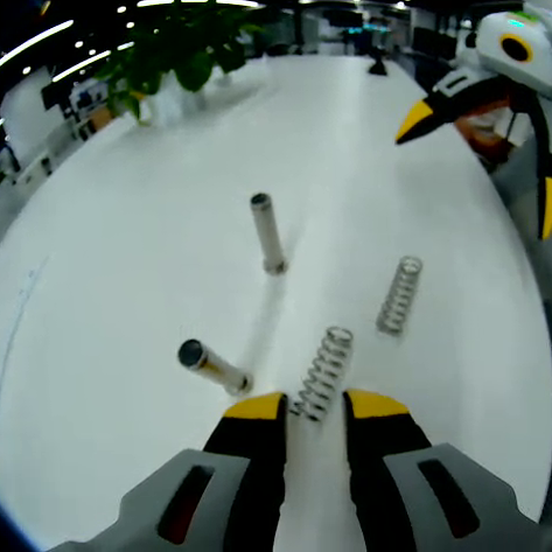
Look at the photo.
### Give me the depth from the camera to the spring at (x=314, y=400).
approximately 0.119 m

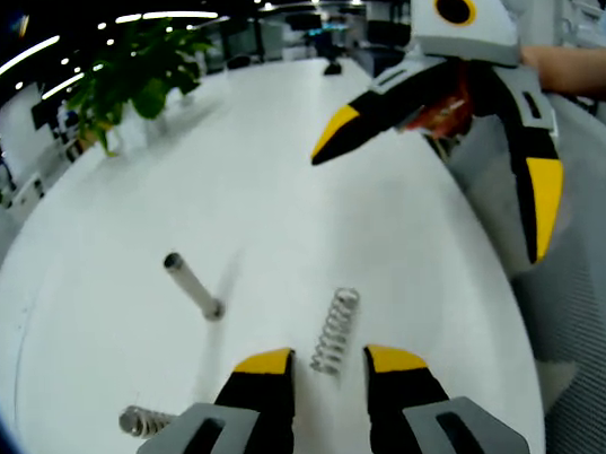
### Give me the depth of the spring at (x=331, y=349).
approximately 0.129 m

